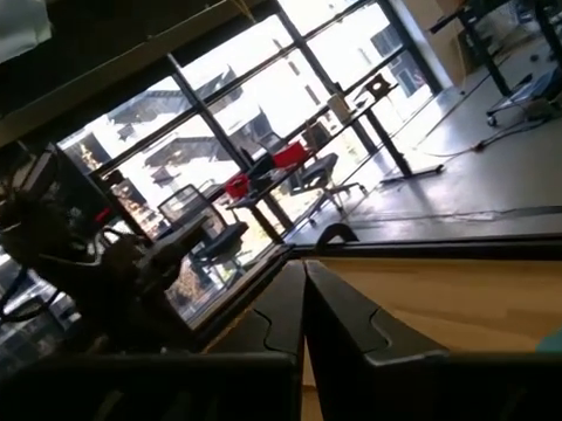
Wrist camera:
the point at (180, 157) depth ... 393.7 cm
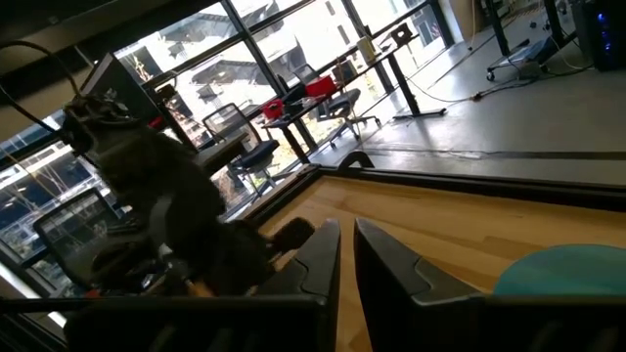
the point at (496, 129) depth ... 262.2 cm
